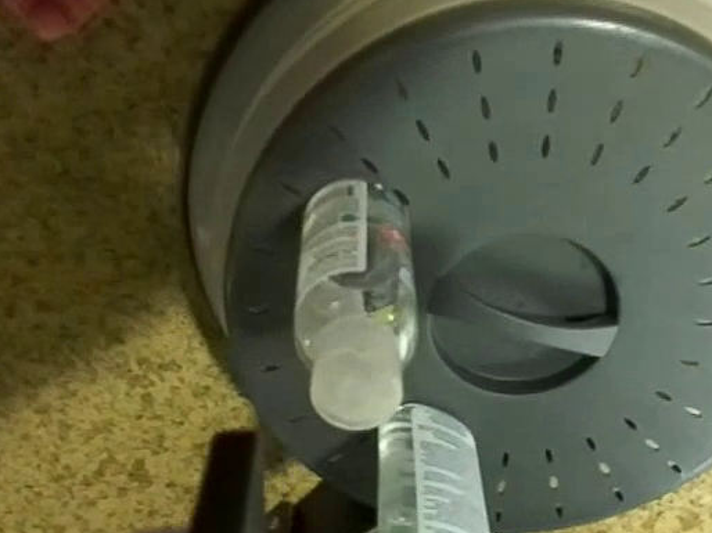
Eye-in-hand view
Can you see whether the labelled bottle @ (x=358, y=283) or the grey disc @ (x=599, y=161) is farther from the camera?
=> the grey disc
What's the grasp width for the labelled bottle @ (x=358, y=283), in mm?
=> approx. 33 millimetres
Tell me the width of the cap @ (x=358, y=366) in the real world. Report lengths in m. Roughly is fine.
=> approx. 0.02 metres
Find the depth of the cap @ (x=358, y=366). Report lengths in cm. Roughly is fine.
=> approx. 26 centimetres
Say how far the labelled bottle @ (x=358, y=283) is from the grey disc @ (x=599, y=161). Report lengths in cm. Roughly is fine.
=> approx. 10 centimetres
